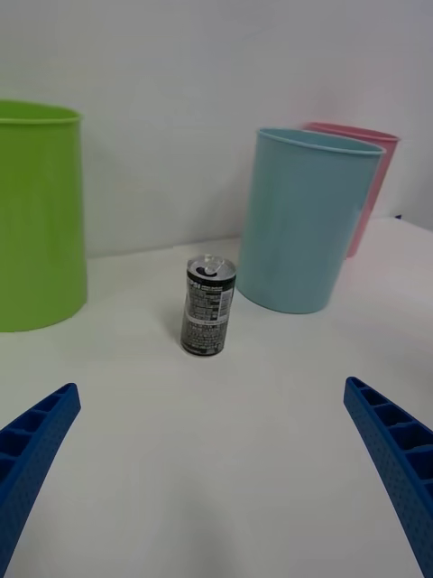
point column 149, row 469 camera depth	0.274 m.
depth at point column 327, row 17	0.588 m.
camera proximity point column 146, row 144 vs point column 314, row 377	Point column 314, row 377.
